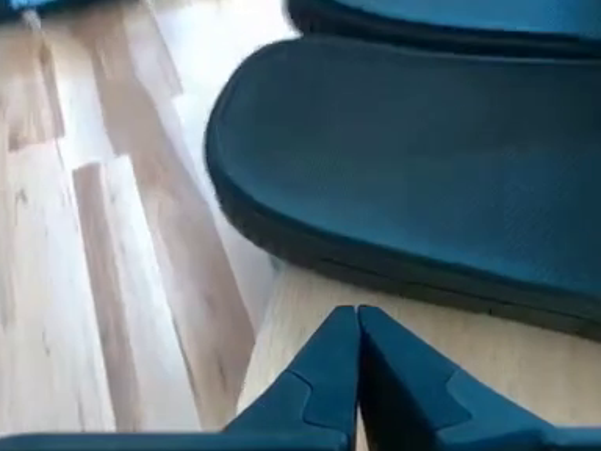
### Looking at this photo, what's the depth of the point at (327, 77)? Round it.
~7 inches

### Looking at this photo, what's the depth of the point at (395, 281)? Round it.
~6 inches

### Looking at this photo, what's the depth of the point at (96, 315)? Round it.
~12 inches

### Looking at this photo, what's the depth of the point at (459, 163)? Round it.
~6 inches

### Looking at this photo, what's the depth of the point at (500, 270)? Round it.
~5 inches

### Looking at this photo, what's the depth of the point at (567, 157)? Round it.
~6 inches

